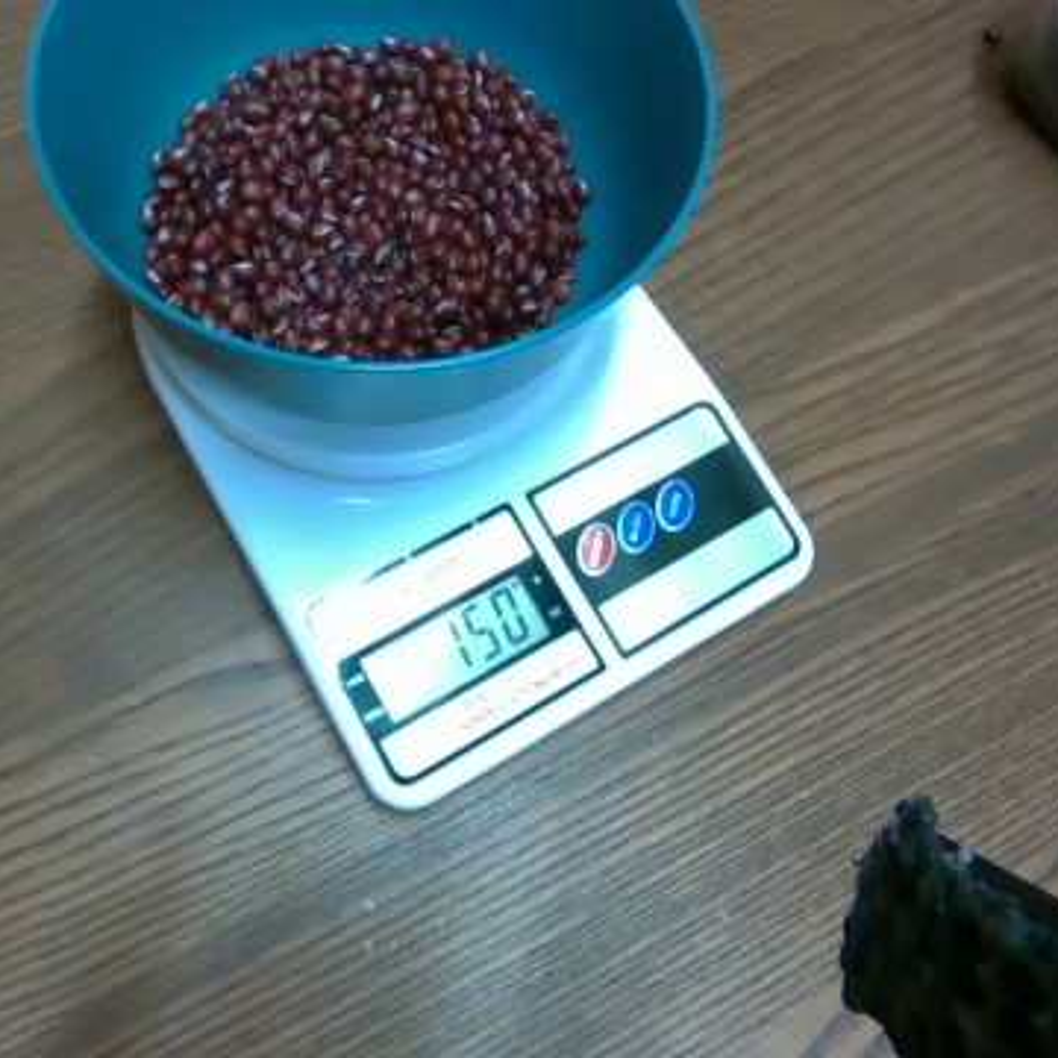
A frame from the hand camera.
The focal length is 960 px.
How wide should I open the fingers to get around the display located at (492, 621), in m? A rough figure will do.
Side to side, the width of the display located at (492, 621) is about 0.02 m.
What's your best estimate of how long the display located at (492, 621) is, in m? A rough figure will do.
Tip to tip, the display located at (492, 621) measures about 0.05 m.
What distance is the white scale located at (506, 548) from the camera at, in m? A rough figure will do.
The distance between the camera and the white scale located at (506, 548) comes out to 0.28 m.
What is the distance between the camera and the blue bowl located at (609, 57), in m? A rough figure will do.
The camera sees the blue bowl located at (609, 57) at a depth of 0.27 m.
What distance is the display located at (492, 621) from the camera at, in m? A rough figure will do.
The display located at (492, 621) appears at a camera distance of 0.27 m.
